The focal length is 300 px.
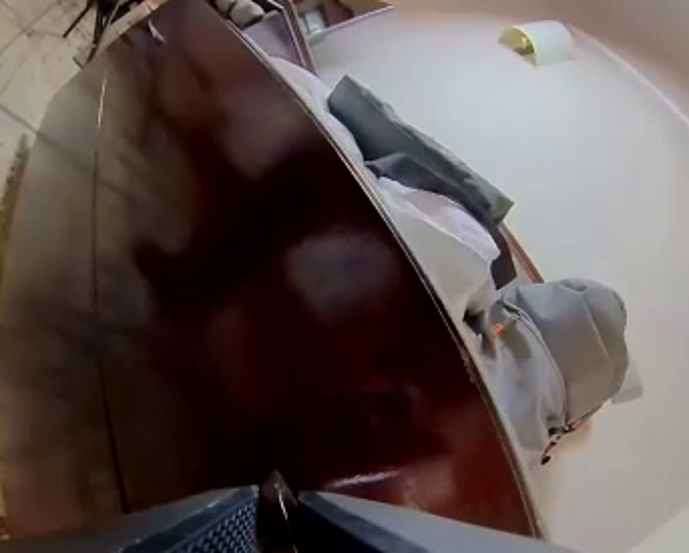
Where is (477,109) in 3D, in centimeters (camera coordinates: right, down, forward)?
(49.7, -61.3, 108.2)

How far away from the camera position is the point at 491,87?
1132 millimetres

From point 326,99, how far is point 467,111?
658 mm

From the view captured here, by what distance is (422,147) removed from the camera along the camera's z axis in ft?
1.848

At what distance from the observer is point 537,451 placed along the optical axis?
38.8 cm

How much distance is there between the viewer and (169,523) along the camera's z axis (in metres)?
0.055

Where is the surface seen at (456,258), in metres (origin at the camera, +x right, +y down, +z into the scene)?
(0.121, -0.021, 0.333)

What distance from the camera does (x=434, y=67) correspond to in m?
1.233

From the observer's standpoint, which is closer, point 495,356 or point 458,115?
point 495,356

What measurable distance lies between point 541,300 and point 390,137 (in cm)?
39.5

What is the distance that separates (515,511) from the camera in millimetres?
151

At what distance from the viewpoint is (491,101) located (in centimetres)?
109.4

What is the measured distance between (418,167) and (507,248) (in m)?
0.171

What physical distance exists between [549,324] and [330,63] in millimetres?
1484

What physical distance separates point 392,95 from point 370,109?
701mm

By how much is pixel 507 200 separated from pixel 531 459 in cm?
43.1

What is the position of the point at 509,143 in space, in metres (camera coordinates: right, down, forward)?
(0.559, -0.451, 0.996)

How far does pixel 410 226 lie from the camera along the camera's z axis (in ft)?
1.206

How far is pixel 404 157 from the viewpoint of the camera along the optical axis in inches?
17.34
